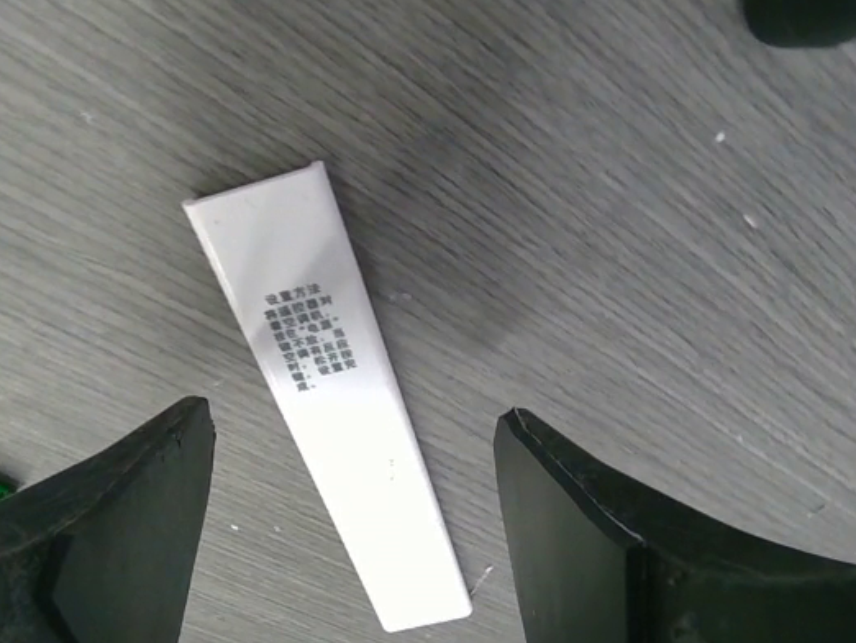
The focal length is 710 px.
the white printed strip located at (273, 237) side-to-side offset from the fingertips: Left by 1.6 cm
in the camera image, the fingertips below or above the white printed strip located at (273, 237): Below
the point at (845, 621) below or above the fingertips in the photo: Below
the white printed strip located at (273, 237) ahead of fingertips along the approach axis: 2.4 cm
